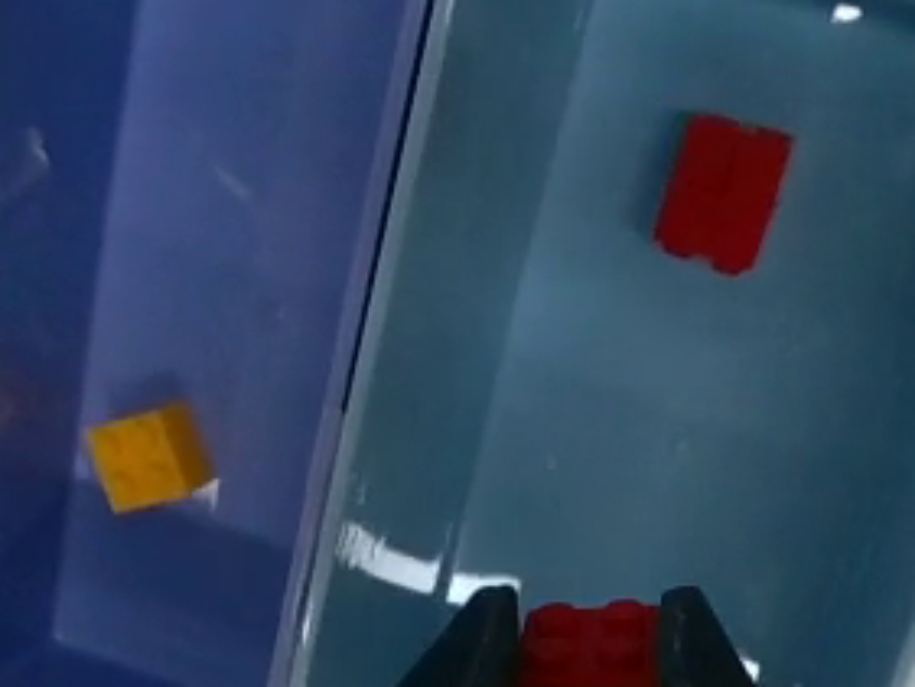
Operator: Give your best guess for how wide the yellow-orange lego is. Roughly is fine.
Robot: 19 millimetres
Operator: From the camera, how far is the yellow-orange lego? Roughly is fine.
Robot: 226 millimetres
